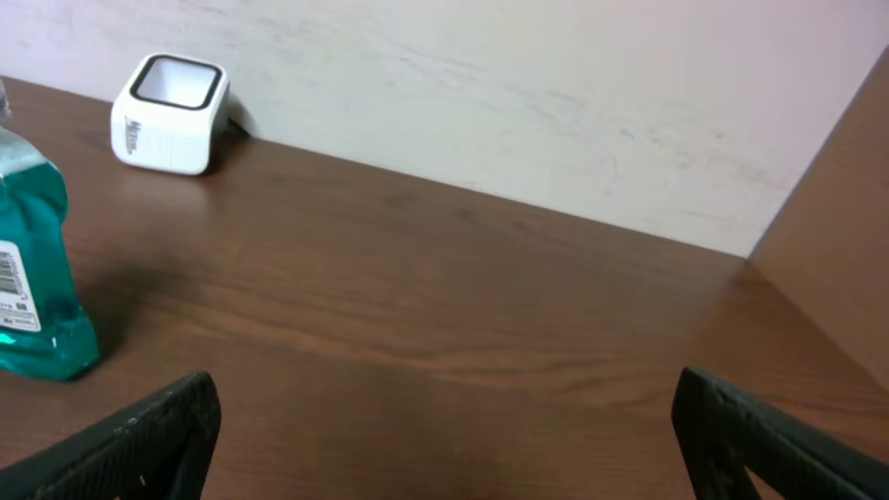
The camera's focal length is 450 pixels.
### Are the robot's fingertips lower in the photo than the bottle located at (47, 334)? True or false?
True.

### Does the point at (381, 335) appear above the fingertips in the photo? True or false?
True.

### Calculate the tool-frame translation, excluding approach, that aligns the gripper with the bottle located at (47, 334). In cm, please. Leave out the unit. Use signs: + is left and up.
(19.7, -6.1)

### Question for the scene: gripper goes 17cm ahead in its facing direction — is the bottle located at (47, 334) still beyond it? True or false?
False.

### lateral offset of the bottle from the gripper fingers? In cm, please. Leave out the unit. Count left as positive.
19.7

